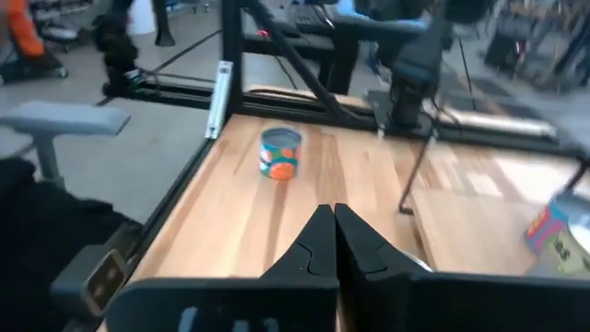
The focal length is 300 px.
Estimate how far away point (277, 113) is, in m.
0.63
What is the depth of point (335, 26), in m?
0.94
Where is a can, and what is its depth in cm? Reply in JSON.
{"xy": [281, 138], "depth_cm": 45.5}
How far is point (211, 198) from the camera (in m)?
0.42
